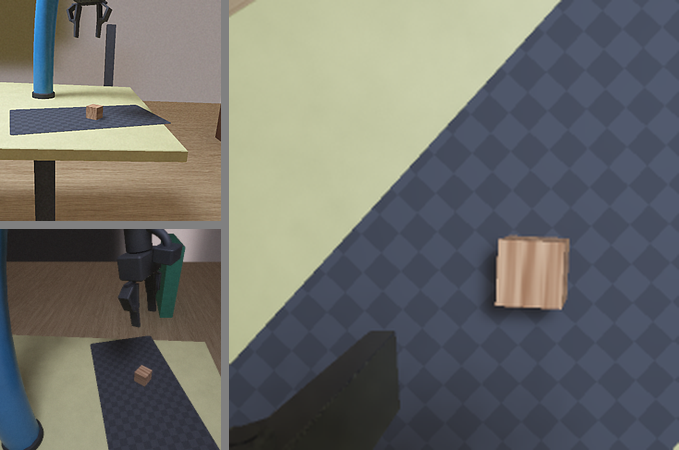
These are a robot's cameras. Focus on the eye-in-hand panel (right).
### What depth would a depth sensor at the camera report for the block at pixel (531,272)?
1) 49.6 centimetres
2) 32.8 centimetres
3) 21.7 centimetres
2

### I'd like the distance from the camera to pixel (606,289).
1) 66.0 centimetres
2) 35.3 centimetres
2

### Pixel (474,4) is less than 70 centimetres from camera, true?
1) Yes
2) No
1

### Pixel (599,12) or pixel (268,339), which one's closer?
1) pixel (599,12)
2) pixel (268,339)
1

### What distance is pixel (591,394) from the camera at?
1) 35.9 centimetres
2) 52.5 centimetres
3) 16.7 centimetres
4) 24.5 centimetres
1

